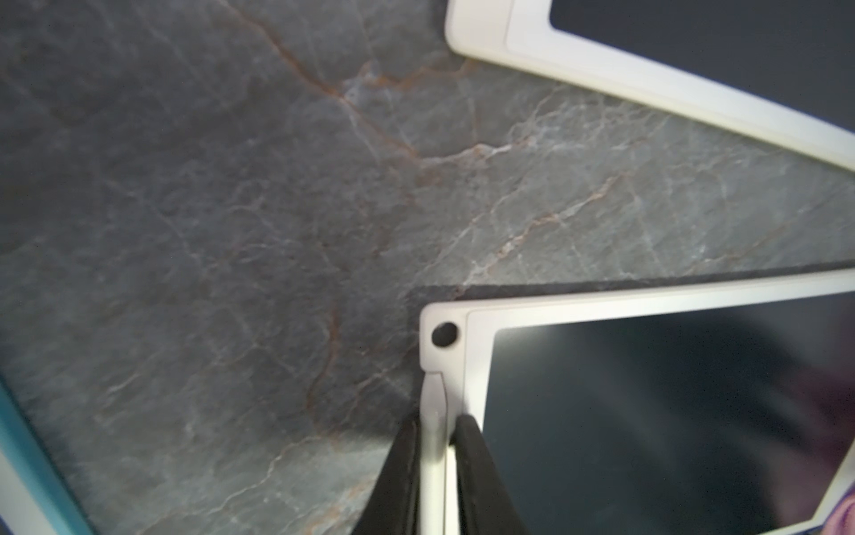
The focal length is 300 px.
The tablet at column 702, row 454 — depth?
12.1 centimetres
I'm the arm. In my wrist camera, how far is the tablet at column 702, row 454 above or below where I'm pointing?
Down 3.1 centimetres
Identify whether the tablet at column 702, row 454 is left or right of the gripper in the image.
Right
